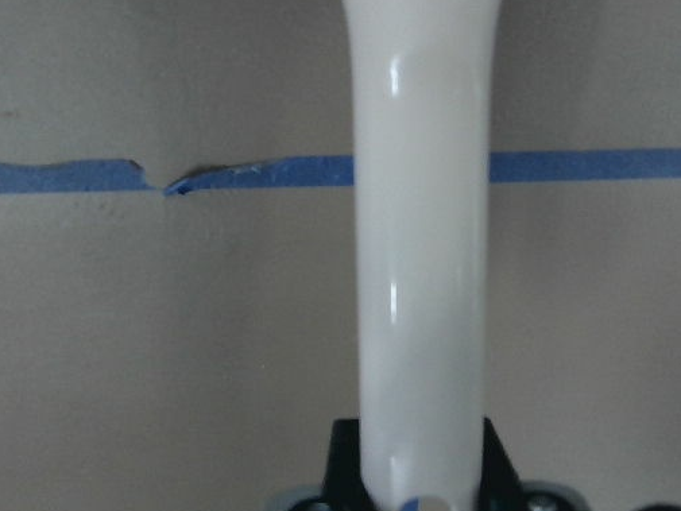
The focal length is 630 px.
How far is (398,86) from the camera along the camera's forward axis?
108 mm

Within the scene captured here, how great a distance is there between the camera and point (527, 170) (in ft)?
0.59

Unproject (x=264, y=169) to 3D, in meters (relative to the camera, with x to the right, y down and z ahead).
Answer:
(-0.021, -0.024, 0.177)

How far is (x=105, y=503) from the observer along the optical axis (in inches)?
10.32

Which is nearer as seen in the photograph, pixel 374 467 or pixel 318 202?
pixel 374 467

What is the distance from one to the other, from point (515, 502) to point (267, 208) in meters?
0.10

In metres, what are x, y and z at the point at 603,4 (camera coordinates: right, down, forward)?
(0.066, -0.063, 0.152)

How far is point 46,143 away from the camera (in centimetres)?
17.0

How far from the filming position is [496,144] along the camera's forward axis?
0.572 ft

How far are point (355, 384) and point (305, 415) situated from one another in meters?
0.02

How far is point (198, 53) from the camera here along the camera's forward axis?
15.7 cm

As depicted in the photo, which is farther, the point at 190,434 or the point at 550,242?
the point at 190,434

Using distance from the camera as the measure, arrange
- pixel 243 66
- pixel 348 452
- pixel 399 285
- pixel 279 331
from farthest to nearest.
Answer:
pixel 279 331, pixel 243 66, pixel 348 452, pixel 399 285

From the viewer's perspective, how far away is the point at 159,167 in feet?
0.57

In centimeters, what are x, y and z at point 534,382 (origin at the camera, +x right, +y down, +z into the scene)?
(7.2, 4.7, 23.2)

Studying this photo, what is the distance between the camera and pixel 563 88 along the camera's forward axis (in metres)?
0.17

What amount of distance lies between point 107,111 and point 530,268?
0.441 ft

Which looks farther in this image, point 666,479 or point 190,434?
point 666,479

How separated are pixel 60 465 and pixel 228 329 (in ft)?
0.32

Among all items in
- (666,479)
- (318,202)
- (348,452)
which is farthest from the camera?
(666,479)

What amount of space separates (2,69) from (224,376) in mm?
119

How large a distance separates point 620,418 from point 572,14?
0.16m

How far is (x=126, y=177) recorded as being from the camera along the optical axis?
0.580 ft
